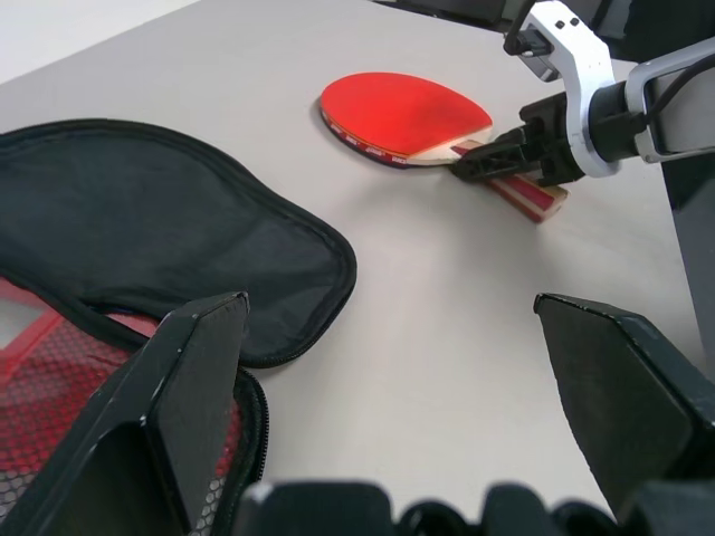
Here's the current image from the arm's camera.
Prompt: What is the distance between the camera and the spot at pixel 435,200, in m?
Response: 0.360 m

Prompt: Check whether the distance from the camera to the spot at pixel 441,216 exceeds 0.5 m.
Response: no

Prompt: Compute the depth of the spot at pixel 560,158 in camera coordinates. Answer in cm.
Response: 31.6 cm

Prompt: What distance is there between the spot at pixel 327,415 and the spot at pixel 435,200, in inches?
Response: 8.0 in

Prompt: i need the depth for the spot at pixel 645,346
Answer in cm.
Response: 6.9 cm

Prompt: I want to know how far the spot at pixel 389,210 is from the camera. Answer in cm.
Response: 34.5 cm

